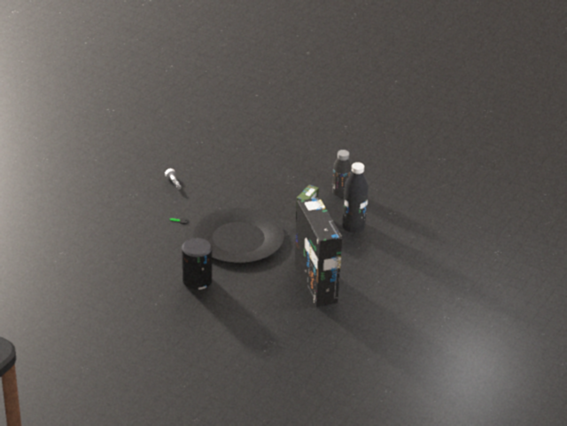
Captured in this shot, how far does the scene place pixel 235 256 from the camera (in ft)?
11.805

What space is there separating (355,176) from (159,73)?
0.970m

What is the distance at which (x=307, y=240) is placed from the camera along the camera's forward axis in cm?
343.8

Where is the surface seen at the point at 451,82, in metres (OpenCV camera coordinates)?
(0.515, -0.398, 4.347)

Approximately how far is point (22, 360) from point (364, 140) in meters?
1.278

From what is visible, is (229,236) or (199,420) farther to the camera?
(229,236)

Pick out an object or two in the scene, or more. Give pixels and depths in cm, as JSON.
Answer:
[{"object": "can", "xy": [197, 264], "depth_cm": 344.8}, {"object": "bottle", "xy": [341, 172], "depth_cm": 379.4}]

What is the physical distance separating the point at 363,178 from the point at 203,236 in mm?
439

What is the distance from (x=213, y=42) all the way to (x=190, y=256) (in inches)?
49.17

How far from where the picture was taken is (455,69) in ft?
14.480

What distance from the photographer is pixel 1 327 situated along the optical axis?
11.042 feet

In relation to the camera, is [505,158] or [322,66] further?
[322,66]

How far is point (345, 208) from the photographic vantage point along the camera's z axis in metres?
3.684

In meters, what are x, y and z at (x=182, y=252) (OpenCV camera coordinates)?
(-0.248, 0.096, 3.470)

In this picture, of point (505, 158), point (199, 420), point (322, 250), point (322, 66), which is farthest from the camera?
point (322, 66)

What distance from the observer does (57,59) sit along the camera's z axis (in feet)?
14.408

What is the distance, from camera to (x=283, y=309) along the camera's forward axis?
3.450 meters

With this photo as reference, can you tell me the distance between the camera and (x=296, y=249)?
11.643ft
